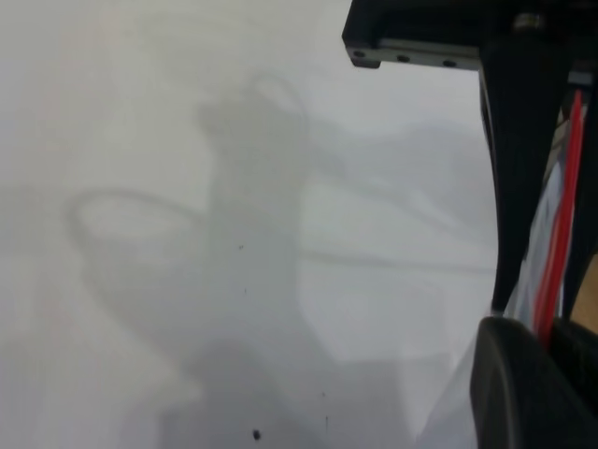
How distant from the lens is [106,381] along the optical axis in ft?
0.757

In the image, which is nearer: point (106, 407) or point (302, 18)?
point (106, 407)

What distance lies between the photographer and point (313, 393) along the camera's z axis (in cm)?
27.6

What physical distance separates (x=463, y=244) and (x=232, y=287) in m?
0.191

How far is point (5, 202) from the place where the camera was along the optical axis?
24.9 centimetres

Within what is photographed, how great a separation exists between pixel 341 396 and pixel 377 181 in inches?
6.34

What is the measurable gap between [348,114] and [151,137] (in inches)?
6.15

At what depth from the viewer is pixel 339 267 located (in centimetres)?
32.9

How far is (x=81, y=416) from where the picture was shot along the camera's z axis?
0.719 feet

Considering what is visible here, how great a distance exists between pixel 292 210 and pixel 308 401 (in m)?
0.113

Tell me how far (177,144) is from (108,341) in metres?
0.122

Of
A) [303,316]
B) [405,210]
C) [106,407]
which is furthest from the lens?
[405,210]

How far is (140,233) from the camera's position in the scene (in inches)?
10.82

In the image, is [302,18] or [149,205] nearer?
[149,205]

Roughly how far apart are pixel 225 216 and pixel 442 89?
0.274m

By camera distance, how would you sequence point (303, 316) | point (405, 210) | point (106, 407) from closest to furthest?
1. point (106, 407)
2. point (303, 316)
3. point (405, 210)

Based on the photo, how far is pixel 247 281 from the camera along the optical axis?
0.954 ft

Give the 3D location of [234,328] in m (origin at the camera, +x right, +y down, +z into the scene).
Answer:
(-0.034, 0.047, 0.273)

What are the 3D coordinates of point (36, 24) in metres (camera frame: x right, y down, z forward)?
(-0.144, -0.111, 0.311)

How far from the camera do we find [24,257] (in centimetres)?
24.0

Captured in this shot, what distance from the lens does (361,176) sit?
385 mm

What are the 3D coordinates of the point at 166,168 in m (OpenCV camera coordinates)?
(-0.073, -0.033, 0.303)

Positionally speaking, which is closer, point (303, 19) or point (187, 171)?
point (187, 171)
